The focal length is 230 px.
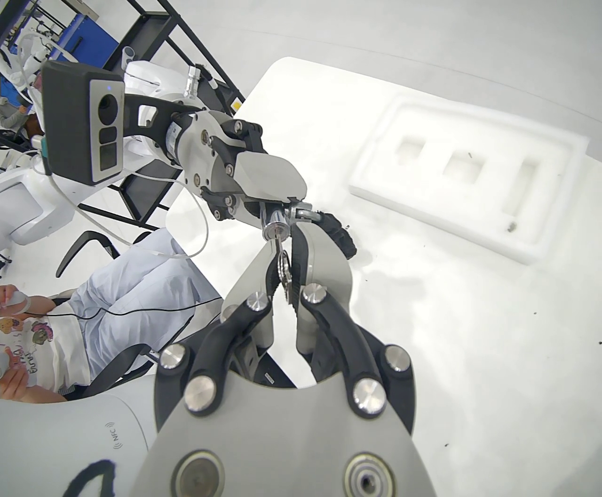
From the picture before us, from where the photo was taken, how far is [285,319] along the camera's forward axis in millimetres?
444

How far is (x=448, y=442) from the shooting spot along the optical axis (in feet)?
0.97

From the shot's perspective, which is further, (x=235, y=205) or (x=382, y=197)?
(x=382, y=197)

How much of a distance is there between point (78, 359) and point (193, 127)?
846mm

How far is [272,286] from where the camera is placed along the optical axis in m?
0.10

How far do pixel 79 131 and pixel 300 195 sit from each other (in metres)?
0.14

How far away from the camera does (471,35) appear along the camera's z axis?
3.368ft

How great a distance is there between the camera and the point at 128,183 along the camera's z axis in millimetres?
1205

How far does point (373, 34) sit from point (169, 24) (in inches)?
46.80

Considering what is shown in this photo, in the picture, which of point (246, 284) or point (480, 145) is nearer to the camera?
point (246, 284)

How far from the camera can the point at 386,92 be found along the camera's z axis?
459mm

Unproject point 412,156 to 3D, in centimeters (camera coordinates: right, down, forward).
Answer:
(21.1, -14.1, 39.2)

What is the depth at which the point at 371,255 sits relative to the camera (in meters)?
0.41

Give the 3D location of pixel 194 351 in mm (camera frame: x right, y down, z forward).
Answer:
(-32, 38, 71)

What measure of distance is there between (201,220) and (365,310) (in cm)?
45.7

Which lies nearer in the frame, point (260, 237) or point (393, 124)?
point (393, 124)

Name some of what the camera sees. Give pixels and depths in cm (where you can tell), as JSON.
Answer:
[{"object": "white foam tray", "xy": [470, 174], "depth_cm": 34.9}, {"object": "key", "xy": [283, 269], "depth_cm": 11.1}, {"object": "keyhole", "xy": [276, 231]}]

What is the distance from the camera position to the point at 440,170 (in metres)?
0.37
